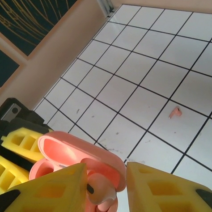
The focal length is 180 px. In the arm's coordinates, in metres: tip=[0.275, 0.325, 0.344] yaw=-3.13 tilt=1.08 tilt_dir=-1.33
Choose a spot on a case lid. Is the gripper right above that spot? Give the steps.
Case lid: at (72, 151)
Going straight down, the gripper lands at: (109, 173)
Offset right in the image ≈ -0.021 m
Offset up in the image ≈ 0.013 m
Image right, in the arm's axes = (cos(yaw), sin(yaw)) = (cos(-3.13), sin(-3.13)) = (-1.000, -0.012)
Image up, in the arm's axes = (-sin(yaw), cos(yaw)) = (0.012, -1.000)
Move = offset right × image right + offset up × image up = -0.021 × (-1.000, -0.012) + 0.013 × (0.012, -1.000) = (0.021, -0.013) m
Goal = tip + move = (0.275, 0.325) + (0.021, -0.013) = (0.296, 0.312) m
Distance to move = √(0.021² + (-0.013)²) = 0.025 m
Lined up (within 0.02 m)? 0.025 ≥ 0.02, so no
